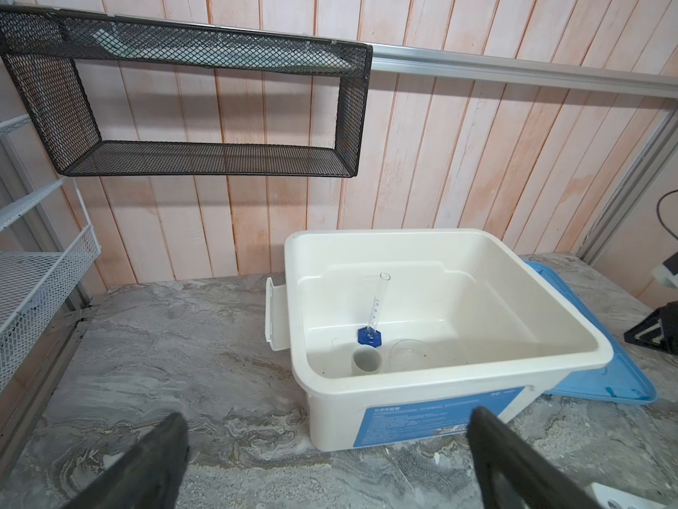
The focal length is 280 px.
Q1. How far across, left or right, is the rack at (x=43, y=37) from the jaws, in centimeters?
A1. 24.1 centimeters to the left

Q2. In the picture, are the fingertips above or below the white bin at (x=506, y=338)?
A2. Below

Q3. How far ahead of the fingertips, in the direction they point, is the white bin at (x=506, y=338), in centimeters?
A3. Roughly 25.1 centimeters

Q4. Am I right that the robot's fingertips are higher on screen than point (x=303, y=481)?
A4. Yes

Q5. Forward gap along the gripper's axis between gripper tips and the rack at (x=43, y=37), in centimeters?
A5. Roughly 24.3 centimeters

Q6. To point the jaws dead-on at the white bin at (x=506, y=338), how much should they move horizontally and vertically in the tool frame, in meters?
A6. 0.258 meters to the right; 0.182 meters down

